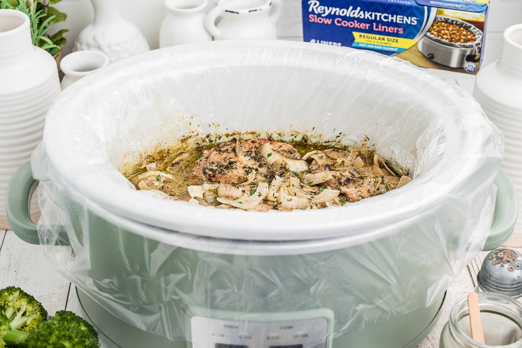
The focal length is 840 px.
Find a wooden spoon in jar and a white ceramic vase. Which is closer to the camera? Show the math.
Wooden spoon in jar: at (475, 318), depth ≈ 59.2 cm
White ceramic vase: at (80, 65), depth ≈ 81.9 cm
Comparison: 59.2 < 81.9
Closer to the camera: wooden spoon in jar
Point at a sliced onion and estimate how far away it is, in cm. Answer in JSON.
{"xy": [281, 158], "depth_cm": 76.8}
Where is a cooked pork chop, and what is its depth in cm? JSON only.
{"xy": [237, 161], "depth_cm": 76.7}
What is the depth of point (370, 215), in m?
0.57
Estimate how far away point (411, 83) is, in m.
0.72
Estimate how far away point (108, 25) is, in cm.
88.2
